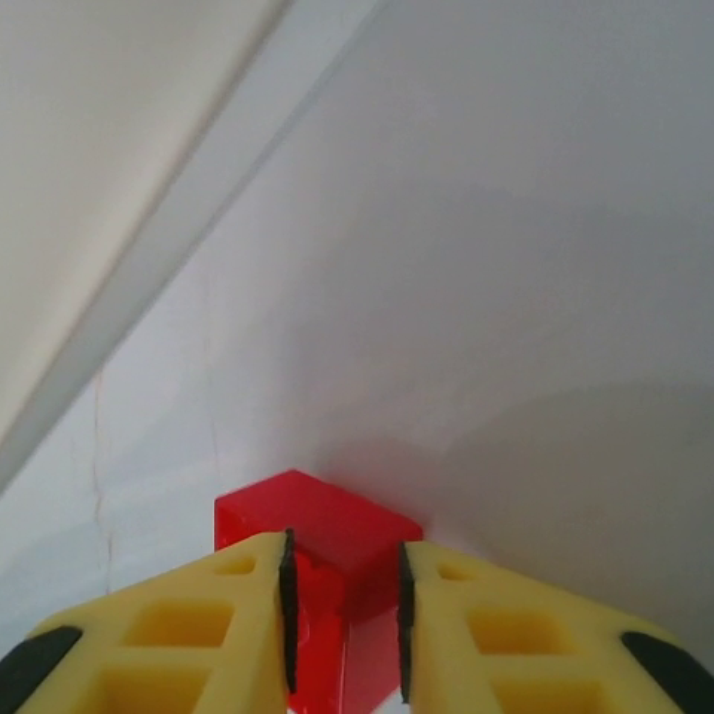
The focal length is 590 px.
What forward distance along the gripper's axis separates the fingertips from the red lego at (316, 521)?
1.0 centimetres.
